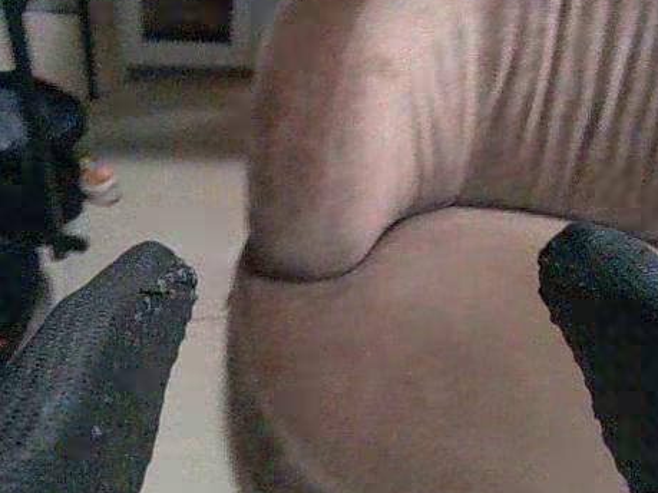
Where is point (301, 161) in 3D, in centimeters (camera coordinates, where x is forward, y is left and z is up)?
(56.9, 2.7, 8.3)

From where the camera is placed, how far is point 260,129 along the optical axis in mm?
570

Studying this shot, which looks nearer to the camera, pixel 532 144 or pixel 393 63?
pixel 393 63

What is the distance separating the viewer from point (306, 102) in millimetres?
558

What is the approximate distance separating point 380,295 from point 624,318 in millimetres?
592

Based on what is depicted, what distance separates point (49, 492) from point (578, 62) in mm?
815

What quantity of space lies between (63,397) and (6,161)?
113.9 centimetres

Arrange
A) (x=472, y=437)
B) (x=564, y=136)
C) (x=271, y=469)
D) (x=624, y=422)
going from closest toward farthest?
(x=624, y=422) < (x=472, y=437) < (x=271, y=469) < (x=564, y=136)

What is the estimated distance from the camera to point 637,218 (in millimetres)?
842

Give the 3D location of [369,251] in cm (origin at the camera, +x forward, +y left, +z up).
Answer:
(73.6, -5.0, -0.6)

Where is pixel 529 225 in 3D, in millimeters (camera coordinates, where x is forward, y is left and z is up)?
(828, -283, 29)

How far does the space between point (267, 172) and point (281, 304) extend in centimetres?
16.2

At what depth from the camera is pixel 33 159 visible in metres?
1.009

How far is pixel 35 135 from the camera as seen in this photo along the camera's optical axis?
975 millimetres

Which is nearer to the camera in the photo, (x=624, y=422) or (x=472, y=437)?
(x=624, y=422)

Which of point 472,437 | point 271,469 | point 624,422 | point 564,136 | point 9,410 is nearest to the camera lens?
point 9,410

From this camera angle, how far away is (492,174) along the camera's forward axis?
2.663 feet

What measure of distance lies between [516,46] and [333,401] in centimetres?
49.2

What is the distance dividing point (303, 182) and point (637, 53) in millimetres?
493

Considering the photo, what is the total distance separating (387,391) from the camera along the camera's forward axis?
57.6cm

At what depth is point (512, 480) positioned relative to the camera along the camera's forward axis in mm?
524

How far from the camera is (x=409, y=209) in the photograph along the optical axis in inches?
30.70

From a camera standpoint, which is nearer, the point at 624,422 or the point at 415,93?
the point at 624,422
